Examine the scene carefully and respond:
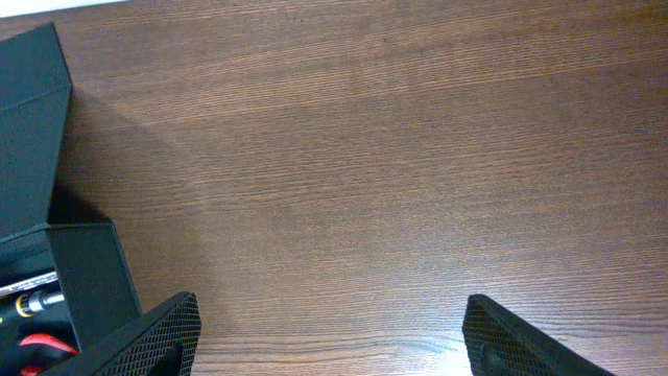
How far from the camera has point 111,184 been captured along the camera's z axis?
14.87 inches

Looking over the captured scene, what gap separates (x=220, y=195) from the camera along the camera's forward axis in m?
0.370

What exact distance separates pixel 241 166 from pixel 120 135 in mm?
145

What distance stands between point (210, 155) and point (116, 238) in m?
0.139

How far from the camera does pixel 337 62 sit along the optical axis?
14.54 inches

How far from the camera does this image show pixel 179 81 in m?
0.379

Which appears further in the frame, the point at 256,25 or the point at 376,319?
the point at 256,25

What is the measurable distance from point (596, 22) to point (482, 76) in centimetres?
13.2

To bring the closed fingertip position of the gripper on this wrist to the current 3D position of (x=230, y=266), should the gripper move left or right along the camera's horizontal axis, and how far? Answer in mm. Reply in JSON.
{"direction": "left", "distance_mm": 109}

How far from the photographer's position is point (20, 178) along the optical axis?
328 mm

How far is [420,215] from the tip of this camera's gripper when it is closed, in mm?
277

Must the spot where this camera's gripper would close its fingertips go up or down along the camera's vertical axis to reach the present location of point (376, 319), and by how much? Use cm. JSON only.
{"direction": "down", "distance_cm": 10.3}

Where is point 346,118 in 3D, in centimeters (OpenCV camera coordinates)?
(1.6, -7.4, 36.6)

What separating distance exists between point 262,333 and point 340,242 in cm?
12.8

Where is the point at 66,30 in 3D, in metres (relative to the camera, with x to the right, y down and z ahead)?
(-0.309, -0.182, 0.391)

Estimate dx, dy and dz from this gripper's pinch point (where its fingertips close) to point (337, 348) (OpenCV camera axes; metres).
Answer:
(0.007, 0.134, 0.259)

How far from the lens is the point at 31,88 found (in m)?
0.389

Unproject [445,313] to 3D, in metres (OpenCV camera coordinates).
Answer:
(0.118, 0.131, 0.349)

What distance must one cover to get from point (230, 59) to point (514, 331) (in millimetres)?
383

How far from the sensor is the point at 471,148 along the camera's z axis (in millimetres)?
356

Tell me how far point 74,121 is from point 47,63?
0.077 m

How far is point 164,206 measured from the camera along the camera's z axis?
0.373 meters

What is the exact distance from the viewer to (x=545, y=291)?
34.5 centimetres
